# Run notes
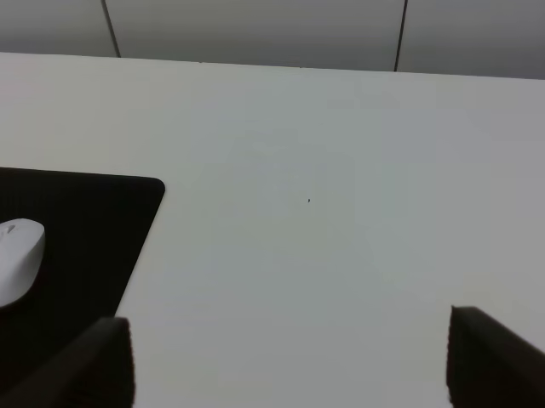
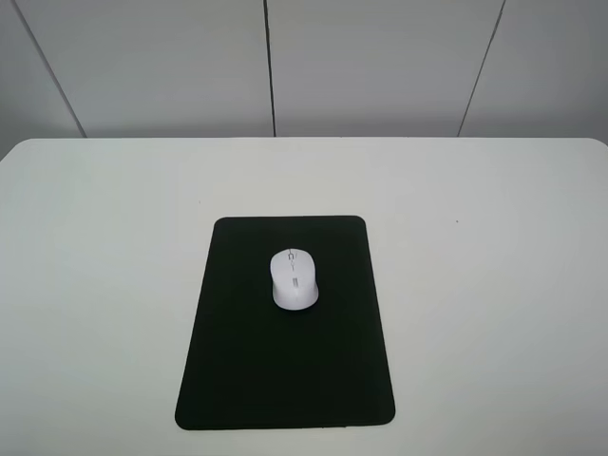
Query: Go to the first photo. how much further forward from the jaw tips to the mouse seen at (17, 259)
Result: 289 mm ahead.
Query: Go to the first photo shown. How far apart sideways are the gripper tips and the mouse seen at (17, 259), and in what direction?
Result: 206 mm to the left, approximately.
